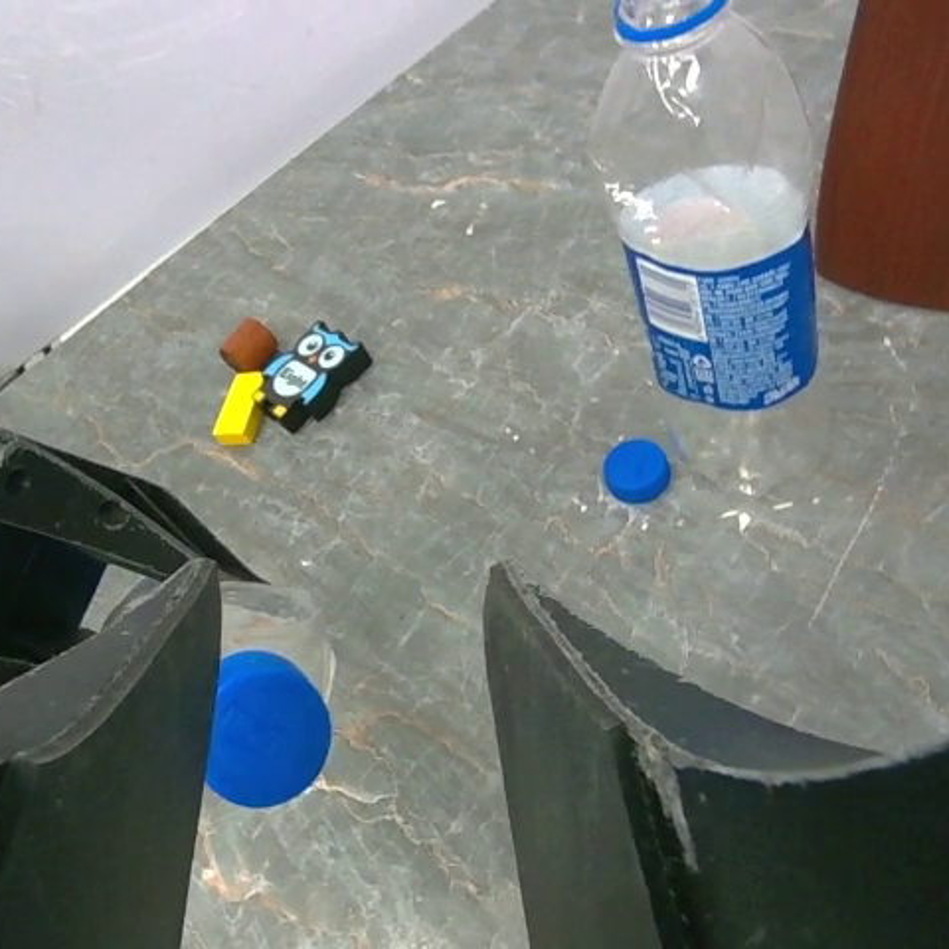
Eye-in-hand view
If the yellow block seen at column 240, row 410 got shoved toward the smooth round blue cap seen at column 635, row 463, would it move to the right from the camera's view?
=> yes
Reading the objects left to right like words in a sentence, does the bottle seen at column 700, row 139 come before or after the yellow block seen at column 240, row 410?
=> after
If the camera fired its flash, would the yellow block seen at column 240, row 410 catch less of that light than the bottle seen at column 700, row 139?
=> yes
